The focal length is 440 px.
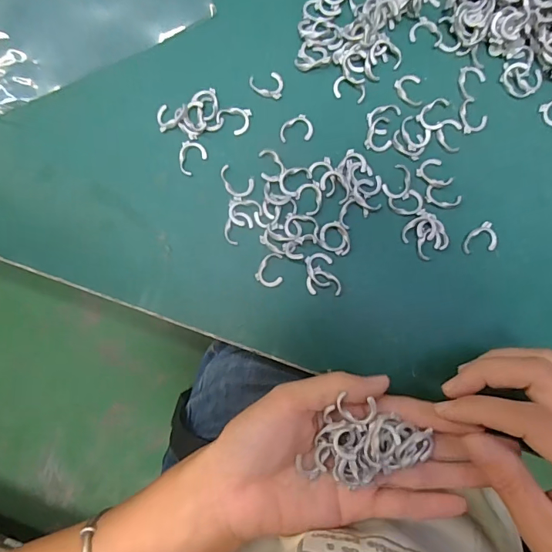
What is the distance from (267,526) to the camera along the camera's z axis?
227 mm

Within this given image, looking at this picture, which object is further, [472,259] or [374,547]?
[472,259]

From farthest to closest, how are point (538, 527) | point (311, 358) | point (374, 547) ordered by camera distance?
1. point (311, 358)
2. point (374, 547)
3. point (538, 527)

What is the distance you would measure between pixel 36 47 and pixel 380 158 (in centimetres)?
23.2

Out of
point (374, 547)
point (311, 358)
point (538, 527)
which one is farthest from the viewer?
point (311, 358)

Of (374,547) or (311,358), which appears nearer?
(374,547)

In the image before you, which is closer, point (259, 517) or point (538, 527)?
point (538, 527)

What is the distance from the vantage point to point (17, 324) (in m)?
1.00

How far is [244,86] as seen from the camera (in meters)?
0.28

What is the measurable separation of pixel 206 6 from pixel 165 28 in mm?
30

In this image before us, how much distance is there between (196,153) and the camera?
0.28 metres

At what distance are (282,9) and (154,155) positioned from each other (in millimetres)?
125

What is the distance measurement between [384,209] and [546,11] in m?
0.15

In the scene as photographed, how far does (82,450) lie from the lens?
996 mm

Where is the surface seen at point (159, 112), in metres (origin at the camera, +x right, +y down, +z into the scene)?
(-0.075, -0.105, 0.279)

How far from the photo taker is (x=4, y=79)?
277 millimetres

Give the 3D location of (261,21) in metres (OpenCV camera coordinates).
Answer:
(-0.009, -0.164, 0.280)

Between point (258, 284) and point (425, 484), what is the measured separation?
0.14 meters

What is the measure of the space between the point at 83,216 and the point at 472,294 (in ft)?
0.81

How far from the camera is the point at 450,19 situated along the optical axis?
27.6cm

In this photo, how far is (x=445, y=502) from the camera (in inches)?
8.77

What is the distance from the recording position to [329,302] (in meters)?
0.27

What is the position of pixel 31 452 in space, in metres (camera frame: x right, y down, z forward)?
(-0.560, 0.404, 0.997)
